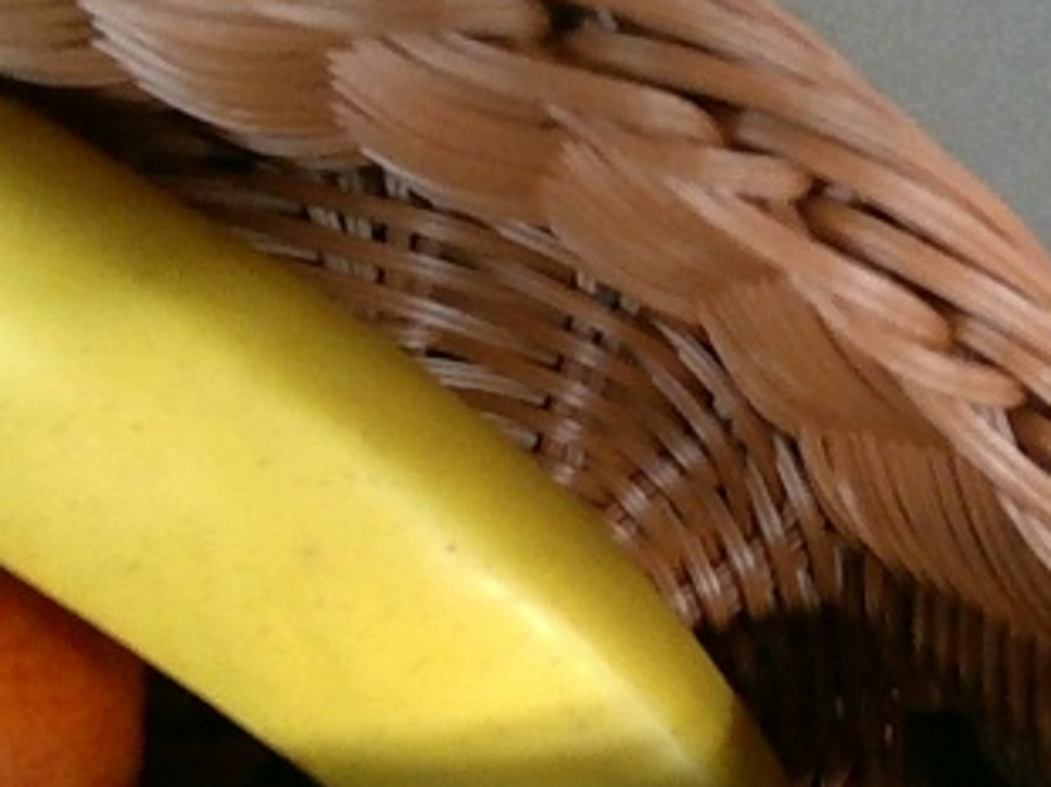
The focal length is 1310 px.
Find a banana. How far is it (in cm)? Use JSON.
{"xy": [55, 359], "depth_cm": 10.4}
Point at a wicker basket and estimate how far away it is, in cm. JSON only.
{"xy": [552, 146], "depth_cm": 9.8}
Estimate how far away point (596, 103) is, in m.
0.09
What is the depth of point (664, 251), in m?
0.10
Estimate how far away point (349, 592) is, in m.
0.11
